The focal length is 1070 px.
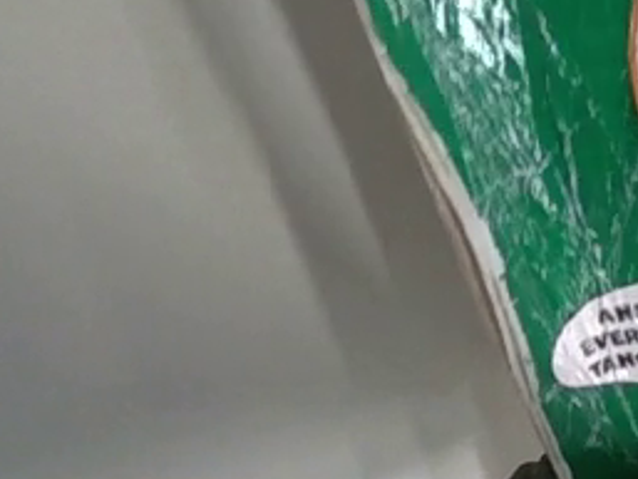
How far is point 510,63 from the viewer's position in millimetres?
110

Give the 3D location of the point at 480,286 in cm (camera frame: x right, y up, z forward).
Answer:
(1.9, -0.5, 12.5)

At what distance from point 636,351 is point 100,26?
6.6 cm

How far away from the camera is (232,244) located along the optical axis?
0.12 meters

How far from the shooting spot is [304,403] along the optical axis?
133 mm

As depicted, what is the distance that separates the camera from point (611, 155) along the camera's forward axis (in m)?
0.11

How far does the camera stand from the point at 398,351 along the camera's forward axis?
13.7cm

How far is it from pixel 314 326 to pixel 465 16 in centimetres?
4.2

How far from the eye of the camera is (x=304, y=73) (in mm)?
119

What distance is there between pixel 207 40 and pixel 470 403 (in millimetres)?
60

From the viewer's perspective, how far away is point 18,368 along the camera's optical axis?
0.12m

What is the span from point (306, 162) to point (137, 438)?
1.40 inches

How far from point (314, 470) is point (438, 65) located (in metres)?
0.06

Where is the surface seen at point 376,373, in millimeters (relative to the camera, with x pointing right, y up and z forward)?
(7, -17, 137)

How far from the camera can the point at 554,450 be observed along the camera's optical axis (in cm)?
13.3

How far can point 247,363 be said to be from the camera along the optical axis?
0.13 m

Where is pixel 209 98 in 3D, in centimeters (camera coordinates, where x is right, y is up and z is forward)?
(-1.0, 1.4, 11.5)
